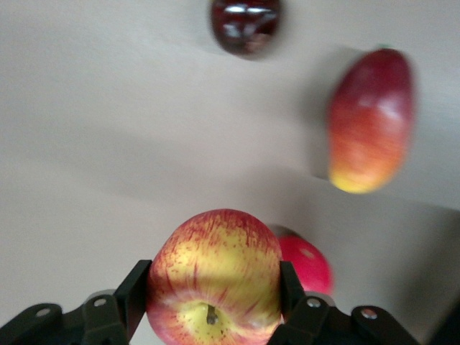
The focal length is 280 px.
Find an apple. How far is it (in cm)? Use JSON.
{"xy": [213, 280], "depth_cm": 12.0}
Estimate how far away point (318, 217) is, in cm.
30.7
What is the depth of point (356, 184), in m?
0.245
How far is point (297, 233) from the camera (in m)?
0.317
